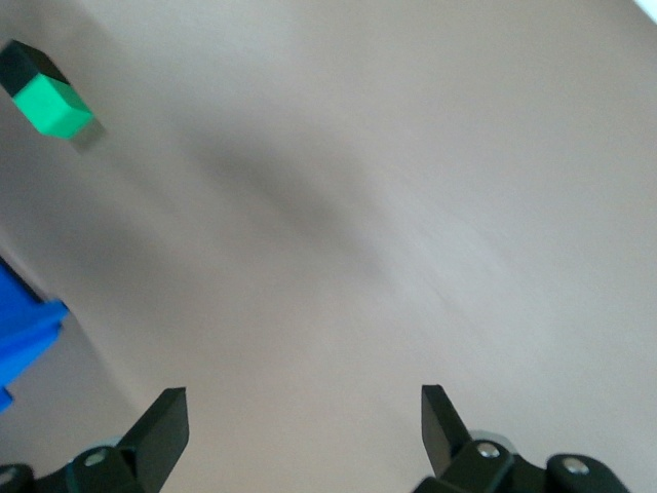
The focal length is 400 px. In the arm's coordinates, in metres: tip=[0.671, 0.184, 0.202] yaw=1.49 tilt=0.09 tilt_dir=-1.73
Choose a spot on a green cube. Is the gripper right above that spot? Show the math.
Green cube: at (53, 108)
Spot straight below the gripper: (336, 288)
Error right in the image ≈ -0.233 m
Error up in the image ≈ 0.162 m
Image right, in the arm's axes = (cos(yaw), sin(yaw)) = (cos(1.49), sin(1.49)) = (0.081, 0.997)
Image up, in the arm's axes = (-sin(yaw), cos(yaw)) = (-0.997, 0.081)
Move = error right × image right + error up × image up = -0.233 × (0.081, 0.997) + 0.162 × (-0.997, 0.081) = (-0.180, -0.219) m
New position = tip + move = (0.671, 0.184) + (-0.180, -0.219) = (0.491, -0.035) m
Length of the move = √((-0.180)² + (-0.219)²) = 0.283 m
Lined up (within 0.02 m)? 0.283 ≥ 0.02, so no
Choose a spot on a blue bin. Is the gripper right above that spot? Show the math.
Blue bin: at (24, 334)
Spot straight below the gripper: (336, 288)
Error right in the image ≈ -0.265 m
Error up in the image ≈ -0.028 m
Image right, in the arm's axes = (cos(yaw), sin(yaw)) = (cos(1.49), sin(1.49)) = (0.081, 0.997)
Image up, in the arm's axes = (-sin(yaw), cos(yaw)) = (-0.997, 0.081)
Move = error right × image right + error up × image up = -0.265 × (0.081, 0.997) + (-0.028) × (-0.997, 0.081) = (0.006, -0.266) m
New position = tip + move = (0.671, 0.184) + (0.006, -0.266) = (0.677, -0.082) m
Length of the move = √(0.006² + (-0.266)²) = 0.266 m
Lined up (within 0.02 m)? 0.266 ≥ 0.02, so no
